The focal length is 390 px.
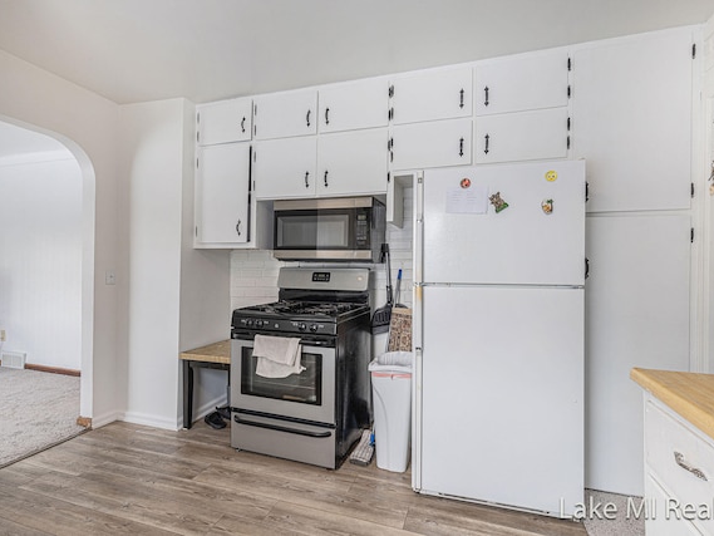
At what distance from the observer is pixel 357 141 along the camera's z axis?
2.64 meters

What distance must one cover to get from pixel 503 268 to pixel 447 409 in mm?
791

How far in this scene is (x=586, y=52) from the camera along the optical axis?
7.16 feet

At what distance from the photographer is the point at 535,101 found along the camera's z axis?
2.27 m

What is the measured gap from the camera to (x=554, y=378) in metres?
1.89

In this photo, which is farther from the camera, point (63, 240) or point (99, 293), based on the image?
point (63, 240)

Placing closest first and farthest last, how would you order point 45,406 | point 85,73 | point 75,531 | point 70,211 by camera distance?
point 75,531, point 85,73, point 45,406, point 70,211

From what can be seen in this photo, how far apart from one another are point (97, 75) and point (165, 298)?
1.59m

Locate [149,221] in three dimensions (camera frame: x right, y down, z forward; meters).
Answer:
(-1.61, -0.36, 3.02)

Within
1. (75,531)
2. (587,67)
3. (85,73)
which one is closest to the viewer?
(75,531)

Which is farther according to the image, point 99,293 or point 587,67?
point 99,293

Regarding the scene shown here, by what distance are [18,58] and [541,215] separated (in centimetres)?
321

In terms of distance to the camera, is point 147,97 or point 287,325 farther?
point 147,97

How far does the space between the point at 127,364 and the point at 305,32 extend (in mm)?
2737

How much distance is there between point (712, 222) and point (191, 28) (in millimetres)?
2845

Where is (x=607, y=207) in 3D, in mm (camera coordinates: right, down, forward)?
(1382, -331, 2141)

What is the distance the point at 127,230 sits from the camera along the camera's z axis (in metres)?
3.08

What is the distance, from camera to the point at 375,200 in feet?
9.07

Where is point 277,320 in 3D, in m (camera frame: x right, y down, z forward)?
(-0.50, 0.34, 2.48)

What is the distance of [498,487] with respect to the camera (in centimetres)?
196

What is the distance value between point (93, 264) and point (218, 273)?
2.95 ft

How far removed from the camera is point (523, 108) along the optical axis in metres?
2.28

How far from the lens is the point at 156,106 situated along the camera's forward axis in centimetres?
299
